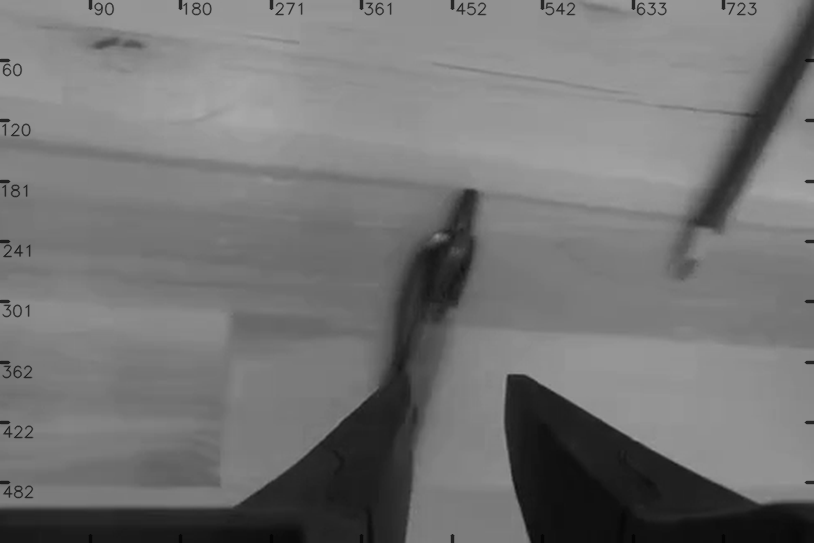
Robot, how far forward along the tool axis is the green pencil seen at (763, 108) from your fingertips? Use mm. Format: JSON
{"answer_mm": 65}
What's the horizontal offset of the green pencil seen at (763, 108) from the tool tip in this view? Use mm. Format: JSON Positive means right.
{"right_mm": 91}
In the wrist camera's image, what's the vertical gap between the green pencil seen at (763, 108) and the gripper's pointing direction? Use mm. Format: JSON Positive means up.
{"up_mm": 54}
